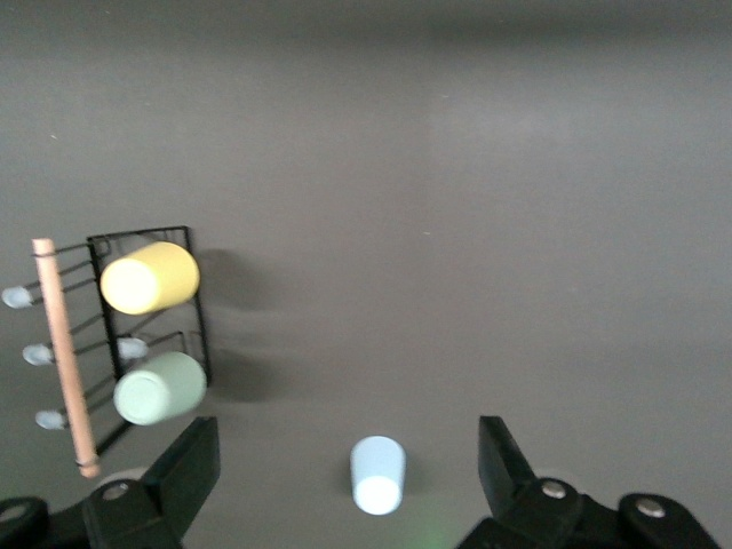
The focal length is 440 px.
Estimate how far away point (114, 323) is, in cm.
61.2
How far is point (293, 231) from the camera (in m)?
0.585
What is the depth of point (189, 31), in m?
0.535
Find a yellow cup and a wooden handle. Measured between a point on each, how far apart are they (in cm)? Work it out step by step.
Yellow cup: pixel (158, 277), depth ≈ 45.8 cm
Wooden handle: pixel (52, 288), depth ≈ 42.2 cm
Difference in the image plane ≈ 8.7 cm
Depth difference = 45.8 - 42.2 = 3.6 cm
Total distance = √(difference in the image plane² + depth difference²) = √(8.7² + 3.6²) = 9.4 cm
